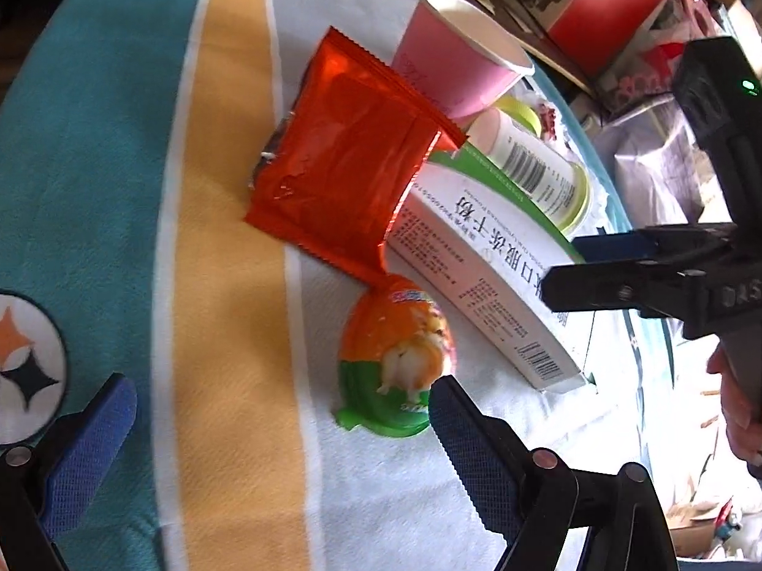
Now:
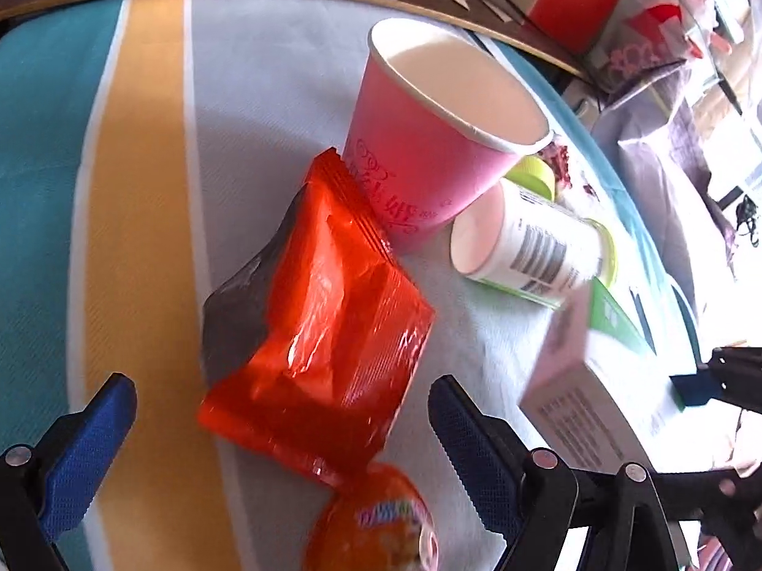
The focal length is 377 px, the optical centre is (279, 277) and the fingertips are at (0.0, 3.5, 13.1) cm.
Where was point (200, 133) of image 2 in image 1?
[279, 44]
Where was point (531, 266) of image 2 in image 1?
[517, 173]
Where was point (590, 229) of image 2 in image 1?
[567, 164]
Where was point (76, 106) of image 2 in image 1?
[179, 8]
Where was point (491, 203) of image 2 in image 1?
[489, 120]
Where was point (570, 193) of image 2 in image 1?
[554, 143]
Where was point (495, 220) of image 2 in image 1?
[491, 132]
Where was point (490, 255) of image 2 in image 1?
[487, 155]
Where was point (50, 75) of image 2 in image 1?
out of view
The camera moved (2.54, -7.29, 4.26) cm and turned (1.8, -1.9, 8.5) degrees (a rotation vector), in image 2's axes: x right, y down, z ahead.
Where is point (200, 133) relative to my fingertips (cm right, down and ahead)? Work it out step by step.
Match in image 1: (279, 44)
Lens distortion: too large to triangulate
Depth by eye ≈ 18.0 cm
Right of the camera ≈ -4.1 cm
Down from the camera ≈ -7.4 cm
From the fingertips = (right, down, depth) - fingertips = (-4.1, -7.4, 18.0) - (0.0, 3.5, 13.1) = (-4.1, -10.9, 4.9) cm
Between the fingers? no
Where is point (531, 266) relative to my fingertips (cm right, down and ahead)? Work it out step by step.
Match in image 1: (517, 173)
Lens distortion: too large to triangulate
Depth by eye ≈ 13.6 cm
Right of the camera ≈ 10.8 cm
Down from the camera ≈ -0.5 cm
From the fingertips = (right, down, depth) - fingertips = (10.8, -0.5, 13.6) - (0.0, 3.5, 13.1) = (10.8, -4.0, 0.5) cm
Between the fingers? no
